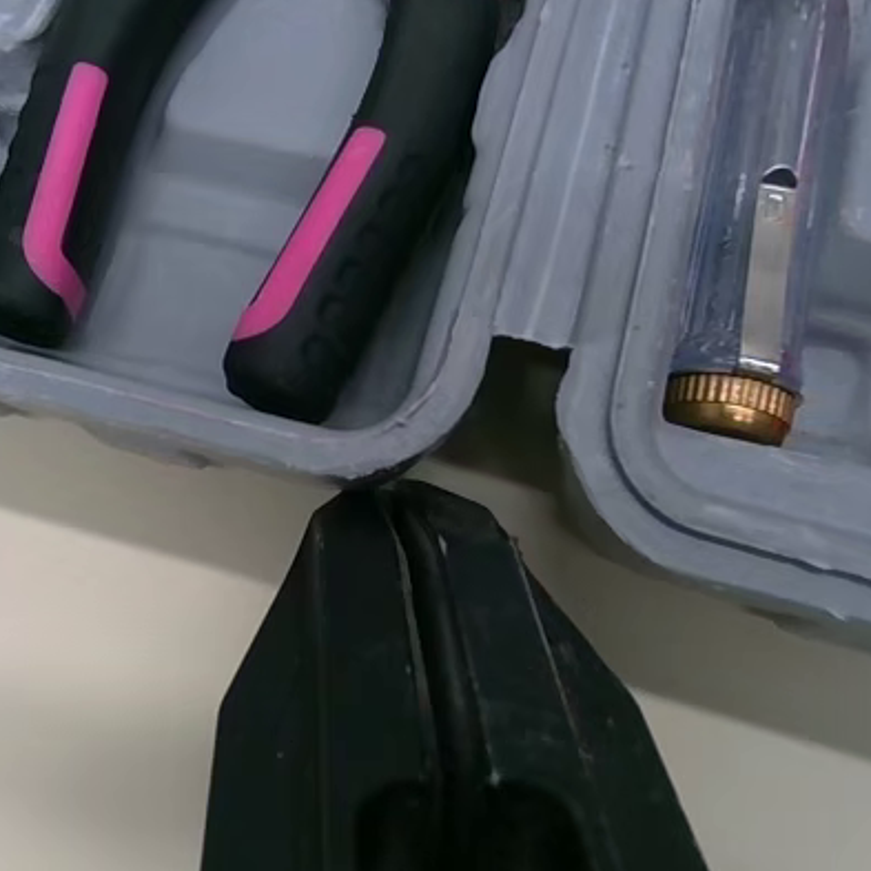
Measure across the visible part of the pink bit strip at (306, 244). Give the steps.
Real size: about 2.6 cm
Endpoints: (251, 338), (376, 129)
Apparent size = sqrt((376 - 251)^2 + (338 - 129)^2) = 244 px
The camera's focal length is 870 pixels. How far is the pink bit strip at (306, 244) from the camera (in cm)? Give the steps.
Distance from the camera = focal length * real size / apparent size = 870 * 2.6 / 244 = 9.3 cm
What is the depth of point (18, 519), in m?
0.104
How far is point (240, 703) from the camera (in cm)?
6.5
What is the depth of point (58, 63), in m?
0.099
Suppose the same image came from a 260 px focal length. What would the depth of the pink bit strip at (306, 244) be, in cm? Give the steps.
Distance from the camera = focal length * real size / apparent size = 260 * 2.6 / 244 = 2.8 cm
